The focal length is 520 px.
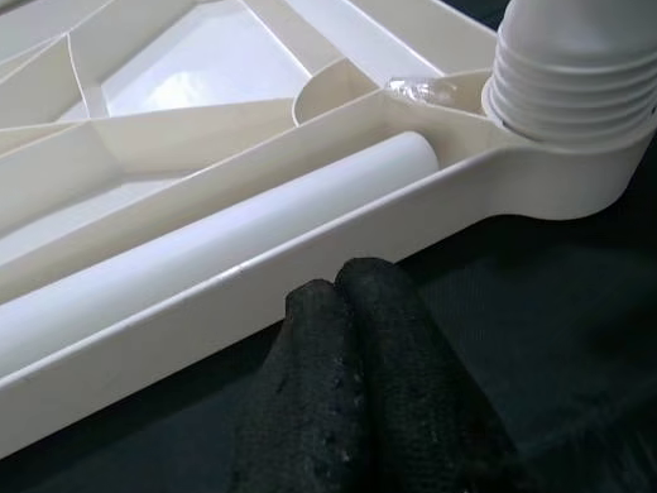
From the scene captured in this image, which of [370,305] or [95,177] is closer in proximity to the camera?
[370,305]

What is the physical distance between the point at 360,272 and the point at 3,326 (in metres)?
0.12

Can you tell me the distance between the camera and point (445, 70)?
0.23 meters

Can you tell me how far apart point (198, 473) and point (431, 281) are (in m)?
0.09

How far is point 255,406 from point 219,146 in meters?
0.18

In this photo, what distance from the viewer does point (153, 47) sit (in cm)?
30.6

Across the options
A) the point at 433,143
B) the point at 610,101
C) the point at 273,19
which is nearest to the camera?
the point at 610,101

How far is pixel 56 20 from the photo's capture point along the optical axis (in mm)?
340

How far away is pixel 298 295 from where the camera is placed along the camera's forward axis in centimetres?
8.3

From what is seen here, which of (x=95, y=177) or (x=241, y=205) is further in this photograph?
(x=95, y=177)

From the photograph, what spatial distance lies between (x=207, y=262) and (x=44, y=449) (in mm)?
82

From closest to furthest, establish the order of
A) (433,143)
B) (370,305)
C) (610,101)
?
(370,305), (610,101), (433,143)

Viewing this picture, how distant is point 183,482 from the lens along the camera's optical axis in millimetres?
150

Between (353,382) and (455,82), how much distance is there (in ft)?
0.51

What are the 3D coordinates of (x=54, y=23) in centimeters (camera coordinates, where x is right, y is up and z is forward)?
(-18.5, 15.1, 34.0)

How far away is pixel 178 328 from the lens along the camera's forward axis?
155 millimetres

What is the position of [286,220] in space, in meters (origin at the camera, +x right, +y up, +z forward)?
(-0.013, 0.008, 0.162)

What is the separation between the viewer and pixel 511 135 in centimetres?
16.5

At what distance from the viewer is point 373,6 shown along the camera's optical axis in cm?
27.7

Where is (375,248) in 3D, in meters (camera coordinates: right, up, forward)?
(0.015, -0.001, 0.172)

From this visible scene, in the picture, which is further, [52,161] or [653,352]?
[52,161]

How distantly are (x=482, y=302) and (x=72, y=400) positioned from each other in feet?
0.43

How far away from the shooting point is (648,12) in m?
0.13
